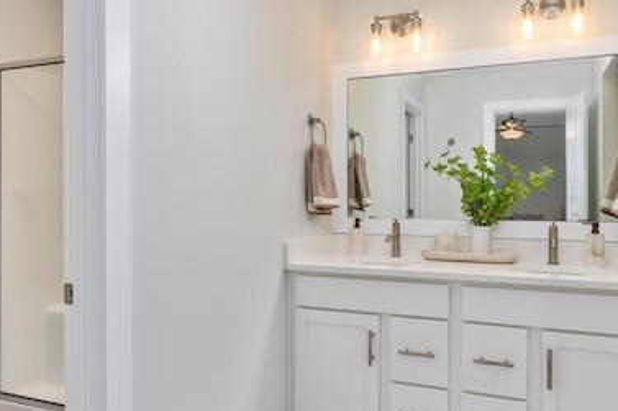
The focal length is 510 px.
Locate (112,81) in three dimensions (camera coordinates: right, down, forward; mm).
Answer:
(-531, -339, 1457)

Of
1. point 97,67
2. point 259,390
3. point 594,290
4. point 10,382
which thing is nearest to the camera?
point 97,67

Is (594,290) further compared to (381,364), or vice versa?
(381,364)

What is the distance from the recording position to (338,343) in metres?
2.28

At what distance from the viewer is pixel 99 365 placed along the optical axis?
1.43 meters

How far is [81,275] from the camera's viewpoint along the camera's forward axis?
145 centimetres

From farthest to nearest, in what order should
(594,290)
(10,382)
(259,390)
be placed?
(10,382), (259,390), (594,290)

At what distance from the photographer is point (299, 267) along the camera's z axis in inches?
92.7

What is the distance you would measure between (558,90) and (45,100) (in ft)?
8.88

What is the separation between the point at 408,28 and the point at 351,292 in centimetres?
146

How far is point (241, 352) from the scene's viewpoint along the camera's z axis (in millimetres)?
2060

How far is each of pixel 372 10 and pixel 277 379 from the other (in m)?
2.01

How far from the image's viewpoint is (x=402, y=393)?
2136mm

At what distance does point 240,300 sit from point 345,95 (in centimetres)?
138

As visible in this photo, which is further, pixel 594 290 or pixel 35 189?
pixel 35 189

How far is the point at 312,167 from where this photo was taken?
260 cm

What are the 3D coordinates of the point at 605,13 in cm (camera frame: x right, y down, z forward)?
(141, -91, 231)

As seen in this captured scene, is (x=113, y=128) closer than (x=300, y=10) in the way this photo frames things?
Yes

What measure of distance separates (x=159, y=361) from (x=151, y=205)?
49cm

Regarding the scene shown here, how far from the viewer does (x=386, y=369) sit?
2.17 meters

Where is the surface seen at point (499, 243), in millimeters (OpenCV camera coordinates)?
(972, 193, 2501)

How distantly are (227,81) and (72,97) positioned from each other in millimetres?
649

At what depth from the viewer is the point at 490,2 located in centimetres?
255
